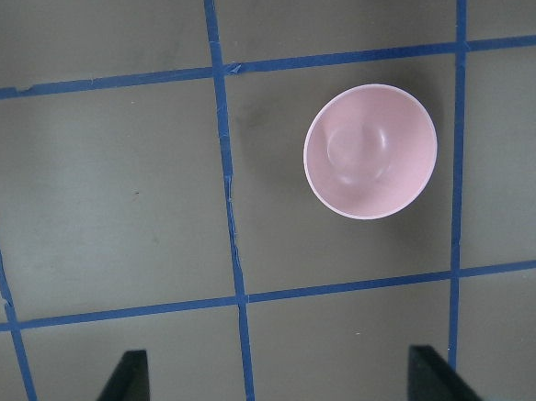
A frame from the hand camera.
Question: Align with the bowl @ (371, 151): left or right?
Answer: Right.

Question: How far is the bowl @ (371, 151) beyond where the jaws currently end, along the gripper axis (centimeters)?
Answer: About 27.5 cm.

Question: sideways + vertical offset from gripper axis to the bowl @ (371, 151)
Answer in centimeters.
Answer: Right 11.3 cm, then up 8.2 cm.

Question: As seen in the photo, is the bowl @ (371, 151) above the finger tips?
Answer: Yes.

